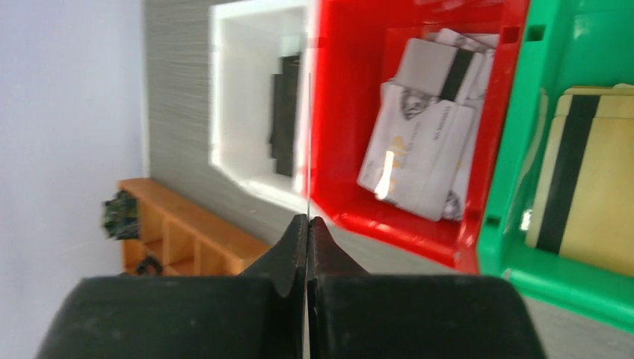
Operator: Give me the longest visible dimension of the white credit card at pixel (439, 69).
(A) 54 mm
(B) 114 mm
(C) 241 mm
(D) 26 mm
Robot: A
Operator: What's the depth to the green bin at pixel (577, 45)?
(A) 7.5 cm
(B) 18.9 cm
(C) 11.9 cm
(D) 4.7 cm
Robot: B
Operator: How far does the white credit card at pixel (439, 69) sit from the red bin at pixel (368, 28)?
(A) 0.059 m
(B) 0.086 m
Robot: A
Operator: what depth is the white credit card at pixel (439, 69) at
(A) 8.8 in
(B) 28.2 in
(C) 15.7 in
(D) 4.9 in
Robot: A
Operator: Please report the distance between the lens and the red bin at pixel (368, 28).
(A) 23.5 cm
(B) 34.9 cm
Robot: A
